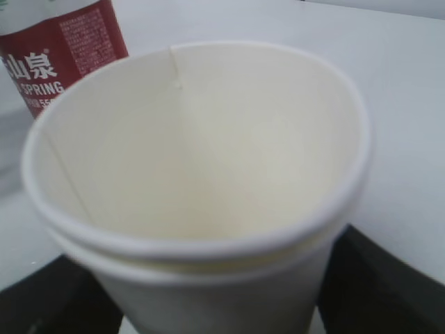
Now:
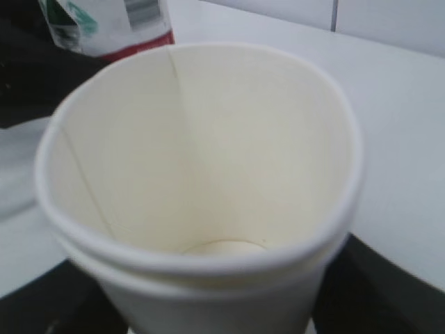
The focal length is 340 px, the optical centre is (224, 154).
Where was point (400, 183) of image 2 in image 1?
[373, 136]
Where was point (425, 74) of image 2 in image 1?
[396, 30]
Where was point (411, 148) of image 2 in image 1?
[383, 101]
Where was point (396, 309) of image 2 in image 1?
on the gripper
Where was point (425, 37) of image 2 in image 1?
out of view
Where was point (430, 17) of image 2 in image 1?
out of view
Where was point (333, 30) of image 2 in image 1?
out of view
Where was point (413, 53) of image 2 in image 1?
[382, 12]
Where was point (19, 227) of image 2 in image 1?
out of view
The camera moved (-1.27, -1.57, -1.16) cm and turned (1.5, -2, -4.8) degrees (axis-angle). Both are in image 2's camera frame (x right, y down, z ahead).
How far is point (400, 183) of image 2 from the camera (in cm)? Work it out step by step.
Match in image 1: (373, 136)
Lens distortion: small
With the camera's turn undone = (373, 136) rotated by (-1.5, 2, 4.8) degrees = (388, 158)
Shift in y = 158 − 183 = -25 px
Pixels from centre = 158 − 154 = 4 px
Depth = (focal length × move down − pixels from centre × move ahead) ÷ shift = (340 × (-1.57) − 4 × (-1.16)) ÷ (-25) = (-533.8 − (-4.64)) ÷ (-25) = -529.16 ÷ (-25) = 21.2 cm
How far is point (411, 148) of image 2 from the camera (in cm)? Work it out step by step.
Match in image 1: (383, 101)
Lens distortion: small
With the camera's turn undone = (383, 101) rotated by (-1.5, 2, 4.8) degrees = (401, 123)
Shift in y = 123 − 148 = -25 px
Pixels from centre = 123 − 154 = -31 px
Depth = (focal length × move down − pixels from centre × move ahead) ÷ shift = (340 × (-1.57) − (-31) × (-1.16)) ÷ (-25) = (-533.8 − 35.96) ÷ (-25) = -569.76 ÷ (-25) = 22.8 cm
